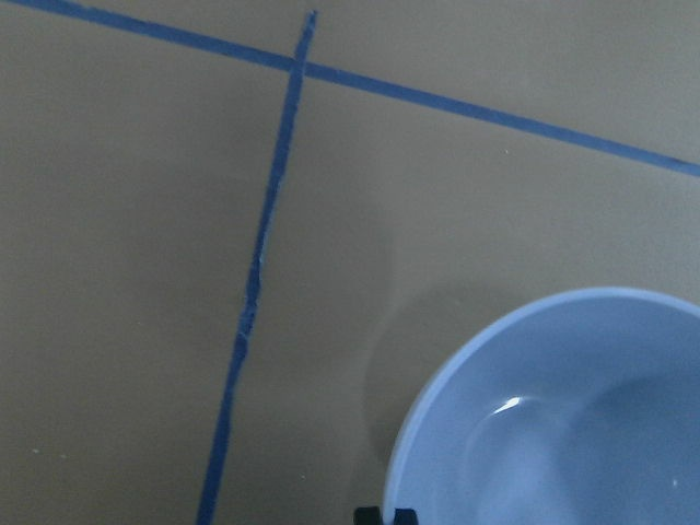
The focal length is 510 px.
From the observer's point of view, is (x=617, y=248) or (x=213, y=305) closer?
(x=213, y=305)

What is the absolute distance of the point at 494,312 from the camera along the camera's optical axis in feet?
1.146

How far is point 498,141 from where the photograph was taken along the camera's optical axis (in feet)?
1.163

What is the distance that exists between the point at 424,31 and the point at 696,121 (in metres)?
0.224

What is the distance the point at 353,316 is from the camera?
0.330 m

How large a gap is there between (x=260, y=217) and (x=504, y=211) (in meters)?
0.167

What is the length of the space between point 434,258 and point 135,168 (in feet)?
0.652

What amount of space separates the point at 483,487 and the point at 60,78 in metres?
0.326

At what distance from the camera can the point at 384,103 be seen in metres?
0.339

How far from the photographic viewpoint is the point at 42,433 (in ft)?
0.981

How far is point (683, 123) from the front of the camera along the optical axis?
0.386 meters

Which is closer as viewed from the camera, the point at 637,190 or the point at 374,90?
the point at 374,90

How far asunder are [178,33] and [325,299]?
19.1 cm

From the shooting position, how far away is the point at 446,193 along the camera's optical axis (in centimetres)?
34.5

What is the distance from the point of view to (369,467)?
329 mm

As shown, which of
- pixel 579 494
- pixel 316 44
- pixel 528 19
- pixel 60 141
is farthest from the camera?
pixel 528 19

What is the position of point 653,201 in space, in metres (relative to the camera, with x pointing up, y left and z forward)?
(0.047, -0.225, 0.378)

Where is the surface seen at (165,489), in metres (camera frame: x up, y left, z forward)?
(-0.135, 0.111, 0.305)

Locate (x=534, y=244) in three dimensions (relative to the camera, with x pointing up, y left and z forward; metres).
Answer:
(0.015, -0.129, 0.357)

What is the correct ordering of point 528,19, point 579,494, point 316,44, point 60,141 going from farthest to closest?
point 528,19 → point 316,44 → point 60,141 → point 579,494

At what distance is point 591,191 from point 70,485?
0.391 metres

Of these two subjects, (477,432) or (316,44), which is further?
(316,44)

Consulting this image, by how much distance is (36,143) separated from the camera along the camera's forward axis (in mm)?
301
